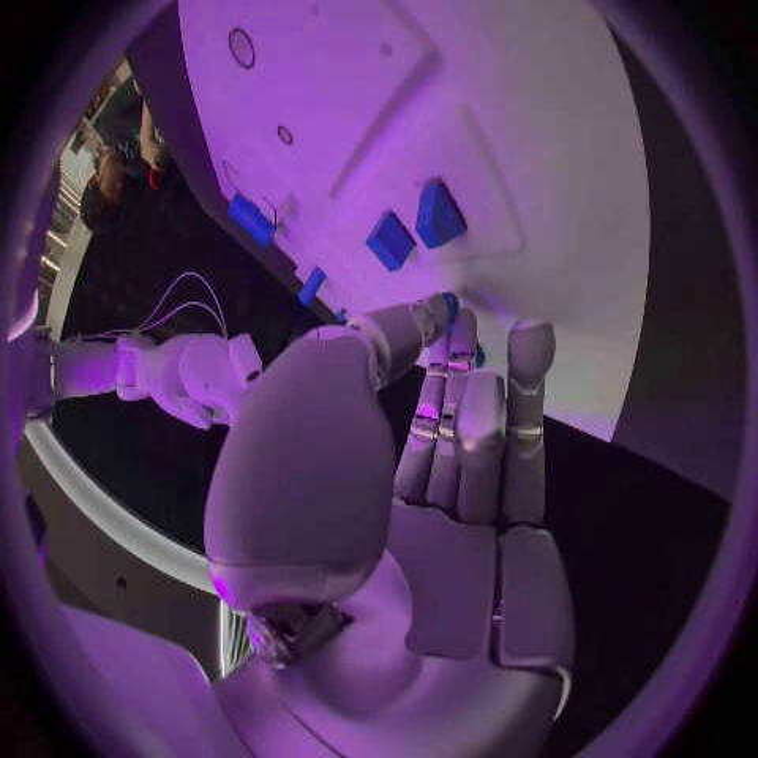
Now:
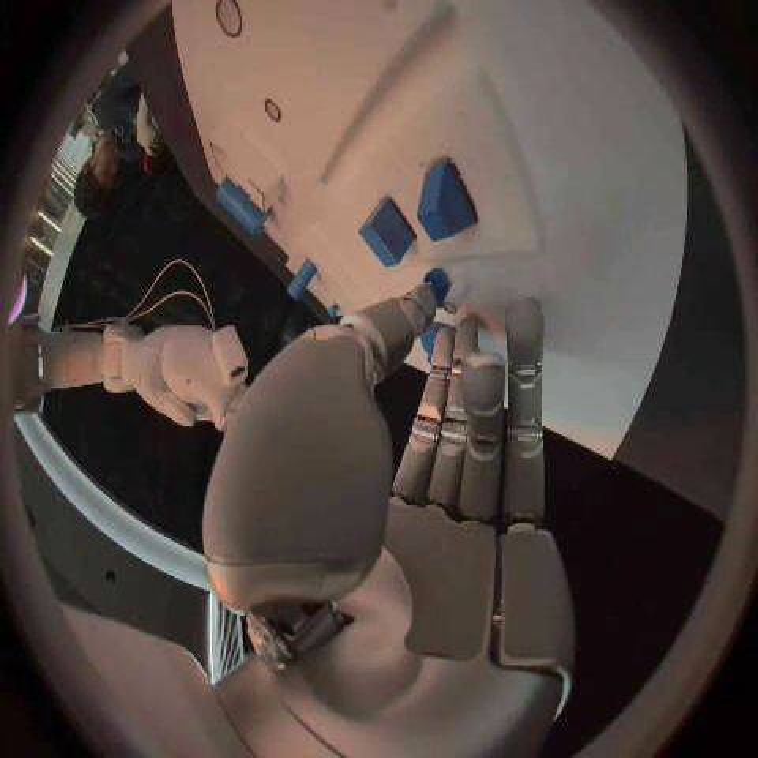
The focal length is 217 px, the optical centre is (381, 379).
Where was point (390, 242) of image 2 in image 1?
[393, 249]
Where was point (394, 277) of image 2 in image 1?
[397, 280]
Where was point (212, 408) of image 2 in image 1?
[229, 411]
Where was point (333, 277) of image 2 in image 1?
[341, 283]
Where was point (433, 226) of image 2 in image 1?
[429, 235]
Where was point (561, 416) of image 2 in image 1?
[559, 402]
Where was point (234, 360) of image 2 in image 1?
[250, 366]
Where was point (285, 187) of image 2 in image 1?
[295, 202]
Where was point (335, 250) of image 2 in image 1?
[343, 258]
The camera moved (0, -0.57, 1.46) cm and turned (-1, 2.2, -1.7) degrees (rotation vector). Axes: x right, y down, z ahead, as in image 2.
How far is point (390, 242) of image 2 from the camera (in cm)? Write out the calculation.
Match in image 1: (393, 249)
Lens distortion: too large to triangulate
Depth by eye ≈ 9.1 cm
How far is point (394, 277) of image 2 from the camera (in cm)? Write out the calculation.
Match in image 1: (397, 280)
Lens distortion: too large to triangulate
Depth by eye ≈ 14.8 cm
